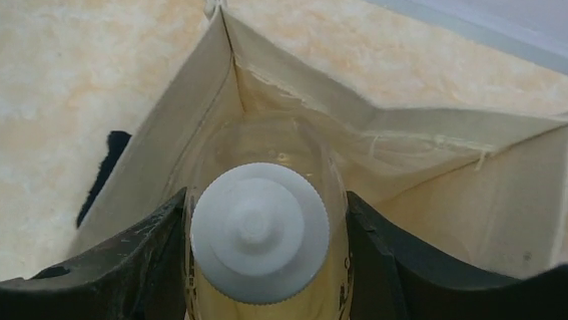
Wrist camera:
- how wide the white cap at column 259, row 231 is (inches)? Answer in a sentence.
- In reality, the white cap at column 259, row 231 is 1.3 inches wide.
